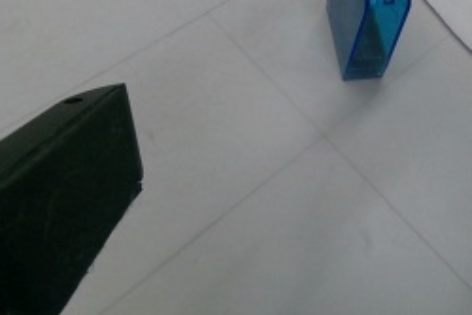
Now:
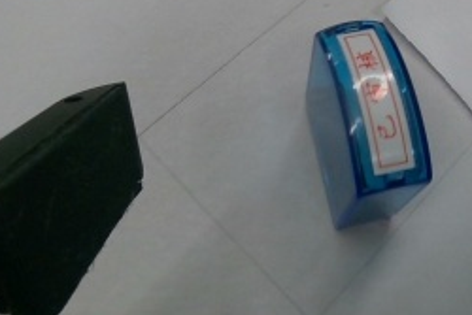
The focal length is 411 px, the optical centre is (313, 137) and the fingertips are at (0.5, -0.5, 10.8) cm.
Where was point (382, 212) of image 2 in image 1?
[375, 68]
